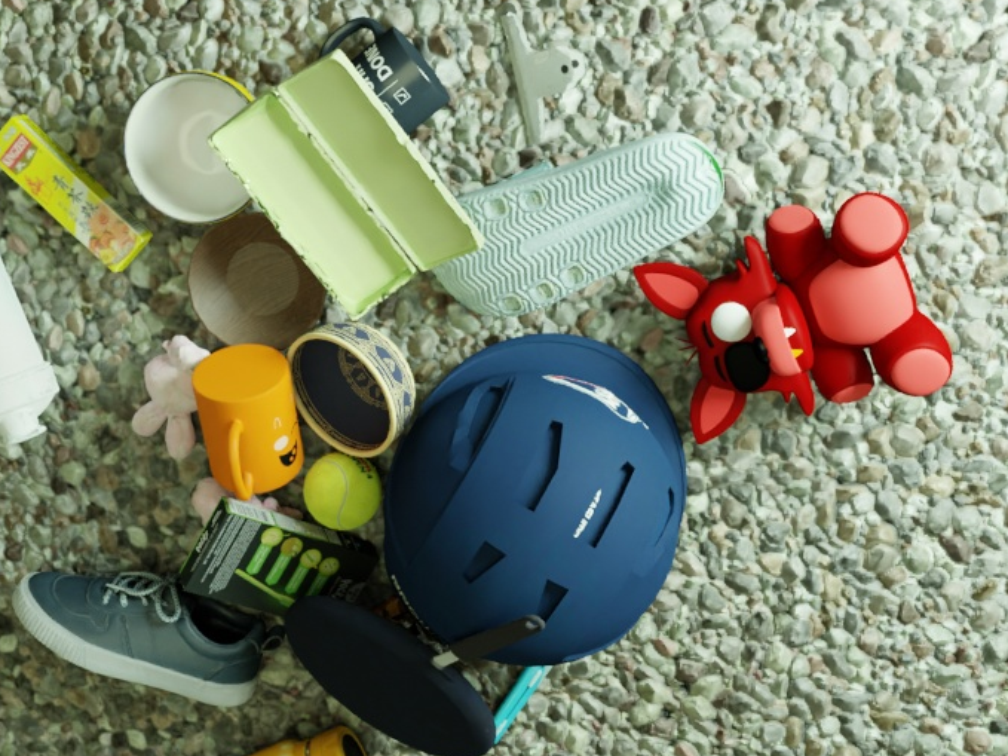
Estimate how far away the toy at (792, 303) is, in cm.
102.0
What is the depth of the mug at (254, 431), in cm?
109.3
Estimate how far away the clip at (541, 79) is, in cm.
104.0
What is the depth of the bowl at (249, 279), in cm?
111.6
